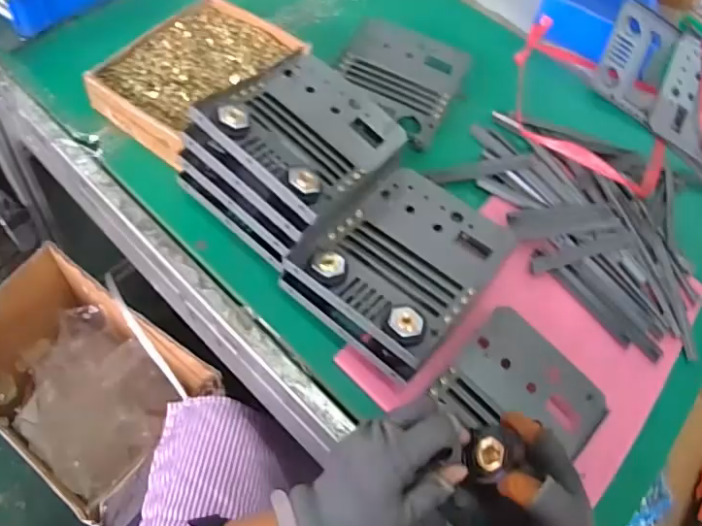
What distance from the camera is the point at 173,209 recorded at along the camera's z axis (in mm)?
587

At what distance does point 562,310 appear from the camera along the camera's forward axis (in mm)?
587

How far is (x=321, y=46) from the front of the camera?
0.736 m

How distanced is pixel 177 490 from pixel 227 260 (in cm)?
23.9

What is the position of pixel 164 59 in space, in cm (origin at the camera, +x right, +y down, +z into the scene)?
(-21.1, -24.2, 64.9)

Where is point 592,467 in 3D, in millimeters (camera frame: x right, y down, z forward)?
(241, 187, 513)

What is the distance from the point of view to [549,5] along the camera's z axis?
834mm

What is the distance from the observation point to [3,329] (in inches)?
32.34

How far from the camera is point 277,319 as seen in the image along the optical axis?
0.547 meters

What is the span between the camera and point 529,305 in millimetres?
576

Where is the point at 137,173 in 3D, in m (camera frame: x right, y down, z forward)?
(-0.228, -0.097, 0.609)

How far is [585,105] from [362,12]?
338mm

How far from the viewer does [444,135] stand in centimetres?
68.0

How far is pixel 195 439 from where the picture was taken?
0.589m
